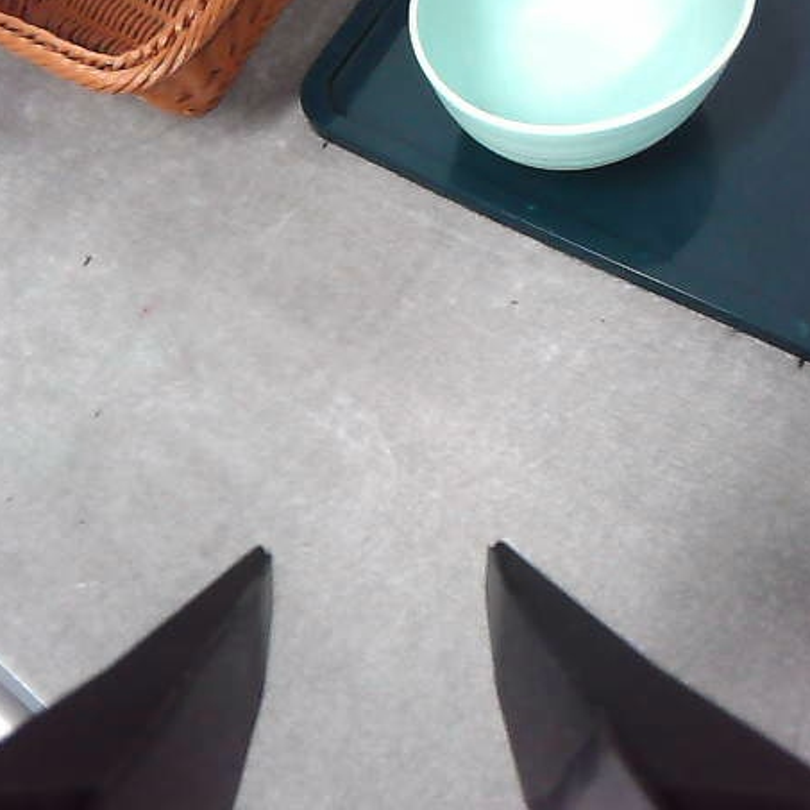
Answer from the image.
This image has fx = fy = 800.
> How far left or right of the fingertips is the teal bowl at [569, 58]? (in m) Answer in a sentence.
Centering the tool tip on the teal bowl calls for a sideways translation of 0.08 meters right.
> Along the direction of approach, how far does the dark tray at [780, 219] lie ahead of the tips? (in m) Answer in a sentence.
The fingertips would come level with the dark tray after a forward move of 0.20 meters.
> How much do the fingers need to go left or right to get in line with the dark tray? (in m) Answer in a sentence.
With respect to the gripper tips, the lateral displacement of the dark tray is 0.15 meters right.
> What is the forward (approach-axis) distance from the jaw tips to the teal bowl? (in m) Answer in a sentence.
Along the tool axis, the teal bowl sits beyond the tool tip by 0.26 meters.
